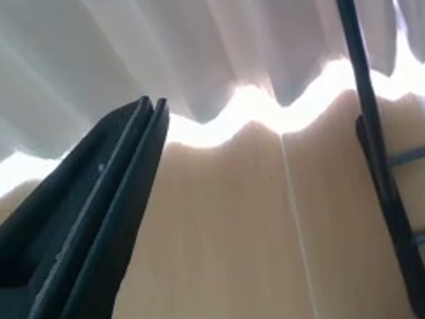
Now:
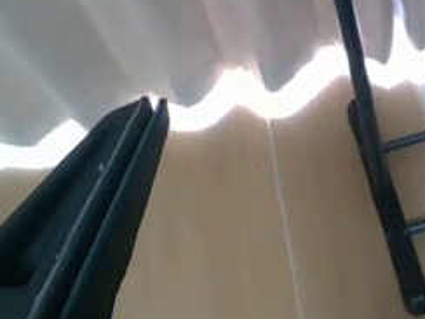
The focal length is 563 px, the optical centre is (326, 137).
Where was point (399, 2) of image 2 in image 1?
[401, 16]
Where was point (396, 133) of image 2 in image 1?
[402, 146]
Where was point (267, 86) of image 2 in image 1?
[279, 101]
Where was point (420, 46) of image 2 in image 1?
[422, 58]
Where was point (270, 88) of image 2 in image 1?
[282, 103]
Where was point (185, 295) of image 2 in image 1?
[208, 302]
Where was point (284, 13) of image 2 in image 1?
[295, 33]
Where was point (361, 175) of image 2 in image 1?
[369, 186]
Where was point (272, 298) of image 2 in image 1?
[290, 305]
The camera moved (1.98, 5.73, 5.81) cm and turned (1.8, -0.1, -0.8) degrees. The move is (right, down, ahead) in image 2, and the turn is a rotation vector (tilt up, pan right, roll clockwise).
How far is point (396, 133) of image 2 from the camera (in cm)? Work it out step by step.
In image 1: (402, 146)
Lens distortion: small
With the camera's turn undone = (402, 146) rotated by (-1.8, 0.1, 0.8) degrees = (403, 165)
Shift in y = 165 − 133 = 32 px
Pixels from centre = 165 − 137 = 28 px
Depth = (focal length × move down − pixels from centre × move ahead) ÷ shift = (563 × 5.73 − 28 × 5.81) ÷ 32 = (3225.99 − 162.68) ÷ 32 = 3063.31 ÷ 32 = 95.7 cm
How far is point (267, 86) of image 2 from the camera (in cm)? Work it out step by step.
In image 1: (279, 101)
Lens distortion: small
With the camera's turn undone = (279, 101) rotated by (-1.8, 0.1, 0.8) degrees = (280, 118)
Shift in y = 118 − 86 = 32 px
Pixels from centre = 118 − 137 = -19 px
Depth = (focal length × move down − pixels from centre × move ahead) ÷ shift = (563 × 5.73 − (-19) × 5.81) ÷ 32 = (3225.99 − (-110.39)) ÷ 32 = 3336.38 ÷ 32 = 104.3 cm
